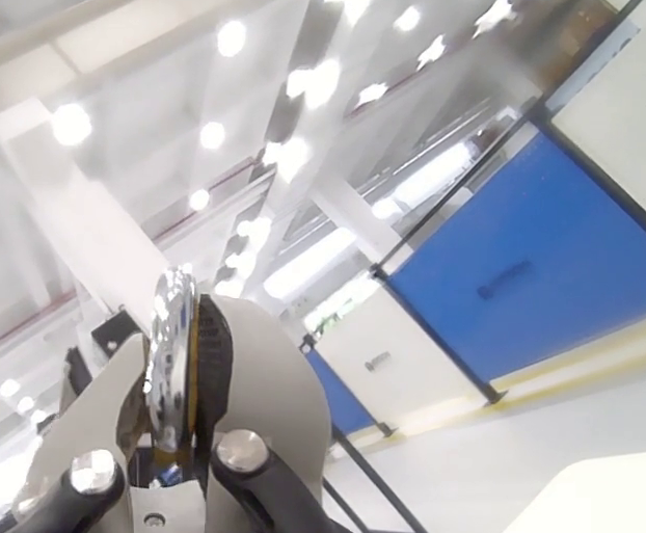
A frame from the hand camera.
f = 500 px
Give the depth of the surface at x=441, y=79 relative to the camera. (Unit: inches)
263.5 inches
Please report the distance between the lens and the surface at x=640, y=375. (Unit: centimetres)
243.6 centimetres
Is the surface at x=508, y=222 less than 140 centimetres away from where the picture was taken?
no
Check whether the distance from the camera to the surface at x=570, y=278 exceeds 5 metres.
no
